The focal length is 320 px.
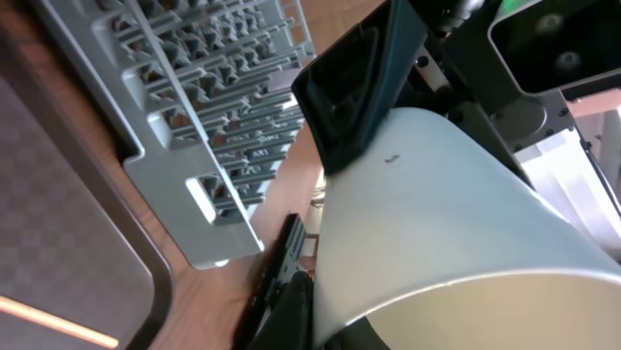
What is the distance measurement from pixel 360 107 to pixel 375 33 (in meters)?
0.03

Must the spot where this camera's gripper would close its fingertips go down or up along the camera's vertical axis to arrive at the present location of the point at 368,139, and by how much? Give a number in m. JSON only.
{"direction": "up", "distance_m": 0.045}

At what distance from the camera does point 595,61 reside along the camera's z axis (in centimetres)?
12.8

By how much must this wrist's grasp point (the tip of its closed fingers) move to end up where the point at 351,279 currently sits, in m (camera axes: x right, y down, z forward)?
(0.010, -0.010, -0.025)

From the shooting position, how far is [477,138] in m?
0.16

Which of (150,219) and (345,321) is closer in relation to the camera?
(345,321)

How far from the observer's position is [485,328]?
104 mm

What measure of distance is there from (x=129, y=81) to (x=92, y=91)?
0.05 meters

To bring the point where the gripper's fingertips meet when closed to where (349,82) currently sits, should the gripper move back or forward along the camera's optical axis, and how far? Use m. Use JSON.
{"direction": "forward", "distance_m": 0.039}

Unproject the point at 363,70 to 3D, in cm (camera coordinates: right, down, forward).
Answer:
(2.1, -4.3, 12.9)

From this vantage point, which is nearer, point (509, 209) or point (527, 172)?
point (509, 209)

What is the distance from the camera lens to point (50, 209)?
9.67 inches

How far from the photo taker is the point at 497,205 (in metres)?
0.07

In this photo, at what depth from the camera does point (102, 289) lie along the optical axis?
10.73 inches

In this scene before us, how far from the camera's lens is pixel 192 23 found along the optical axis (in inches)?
16.90

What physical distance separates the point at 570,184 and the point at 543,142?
60 millimetres

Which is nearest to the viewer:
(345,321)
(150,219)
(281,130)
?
(345,321)

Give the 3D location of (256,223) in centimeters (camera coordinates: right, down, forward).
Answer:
(-9.6, 8.1, 54.1)

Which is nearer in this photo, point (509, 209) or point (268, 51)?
point (509, 209)

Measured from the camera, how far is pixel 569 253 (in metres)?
0.06

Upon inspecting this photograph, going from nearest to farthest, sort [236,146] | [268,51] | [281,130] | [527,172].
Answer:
[527,172]
[236,146]
[281,130]
[268,51]

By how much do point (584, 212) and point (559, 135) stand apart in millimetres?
93

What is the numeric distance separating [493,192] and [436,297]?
5.0 centimetres

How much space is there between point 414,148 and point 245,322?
0.45 metres

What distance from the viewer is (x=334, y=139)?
10.5 cm

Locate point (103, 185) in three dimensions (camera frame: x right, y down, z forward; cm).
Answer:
(-19.2, 0.9, 28.6)

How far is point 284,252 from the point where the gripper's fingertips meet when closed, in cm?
49.1
